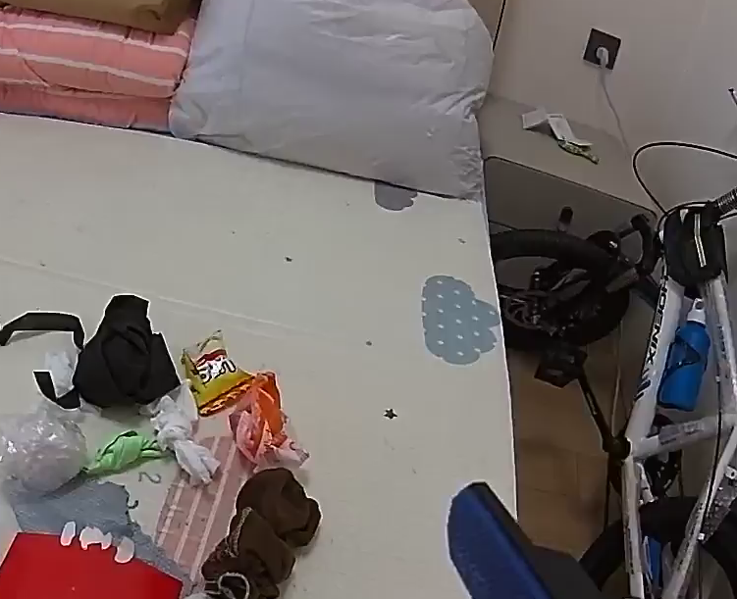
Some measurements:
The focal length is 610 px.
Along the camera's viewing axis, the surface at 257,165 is 939 mm out.
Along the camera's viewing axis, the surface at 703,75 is 1392 mm out.
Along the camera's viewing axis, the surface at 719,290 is 931 mm out.
